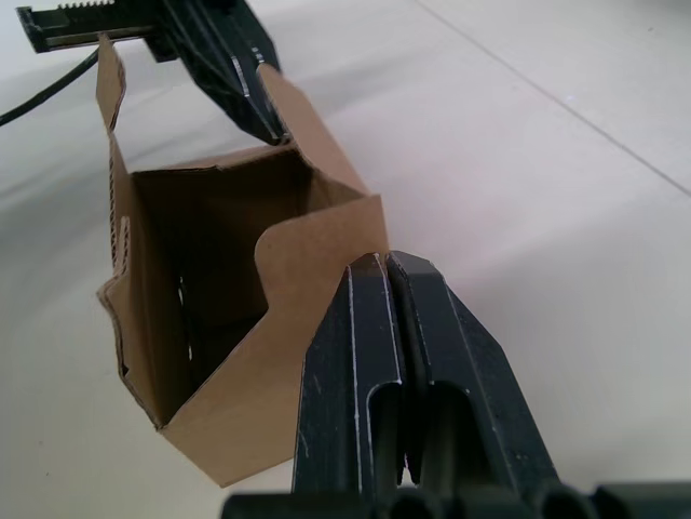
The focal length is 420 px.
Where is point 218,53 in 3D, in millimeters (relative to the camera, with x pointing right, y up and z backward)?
(-44, 71, -146)

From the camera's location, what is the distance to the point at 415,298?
2.77 inches

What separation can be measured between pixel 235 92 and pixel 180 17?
0.126 feet

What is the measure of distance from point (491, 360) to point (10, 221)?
25.7 cm

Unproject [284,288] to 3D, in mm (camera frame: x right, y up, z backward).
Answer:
(-13, -7, -92)

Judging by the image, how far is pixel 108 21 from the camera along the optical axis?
0.500 ft

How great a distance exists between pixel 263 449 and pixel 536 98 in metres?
0.262

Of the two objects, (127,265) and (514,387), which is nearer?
(514,387)

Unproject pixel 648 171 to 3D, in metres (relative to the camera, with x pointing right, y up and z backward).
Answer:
(0.159, 0.045, -0.218)

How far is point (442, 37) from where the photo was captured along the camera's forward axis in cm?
33.5

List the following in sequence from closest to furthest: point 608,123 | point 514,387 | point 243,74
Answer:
point 514,387 → point 243,74 → point 608,123

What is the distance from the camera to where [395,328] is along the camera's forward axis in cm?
6.8

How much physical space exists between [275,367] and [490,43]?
322 millimetres

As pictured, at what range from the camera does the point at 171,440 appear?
3.97 inches

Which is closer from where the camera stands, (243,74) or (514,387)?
(514,387)

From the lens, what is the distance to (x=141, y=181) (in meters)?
0.145

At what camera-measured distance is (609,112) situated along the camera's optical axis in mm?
256

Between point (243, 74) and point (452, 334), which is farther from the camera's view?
point (243, 74)

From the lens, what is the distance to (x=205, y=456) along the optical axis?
11.4 cm

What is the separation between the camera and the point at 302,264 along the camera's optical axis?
0.305 feet

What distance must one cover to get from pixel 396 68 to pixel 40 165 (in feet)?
0.784

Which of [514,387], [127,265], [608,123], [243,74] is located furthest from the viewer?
[608,123]
